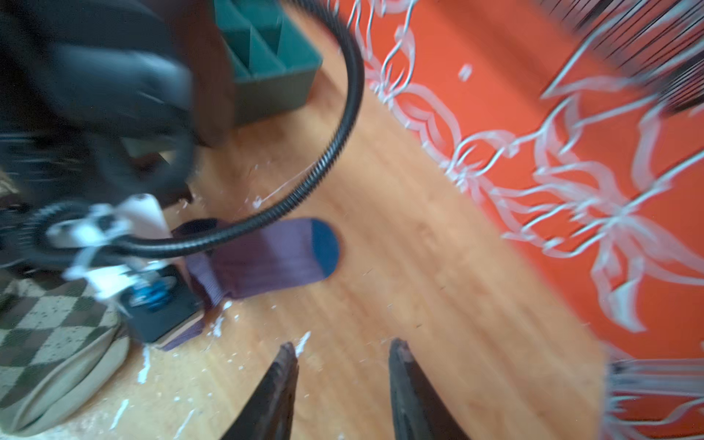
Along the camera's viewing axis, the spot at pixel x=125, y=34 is 8.9 cm out.
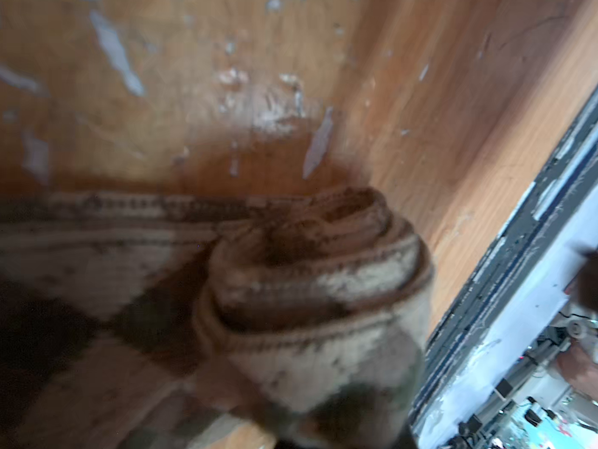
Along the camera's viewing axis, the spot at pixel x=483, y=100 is 8.6 cm out.
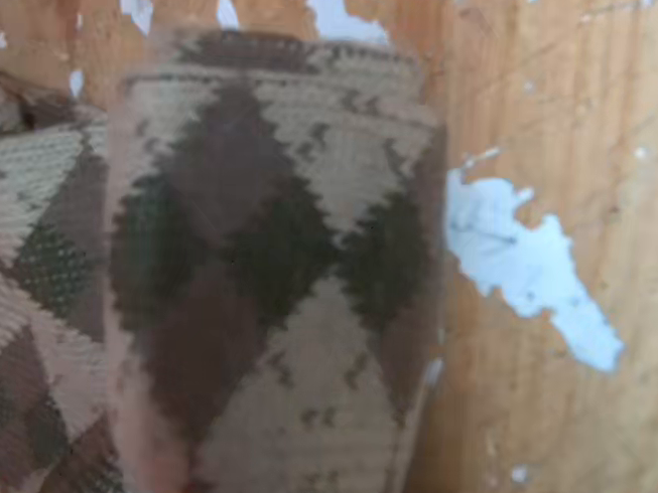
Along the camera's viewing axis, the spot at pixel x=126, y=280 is 7.6 cm out.
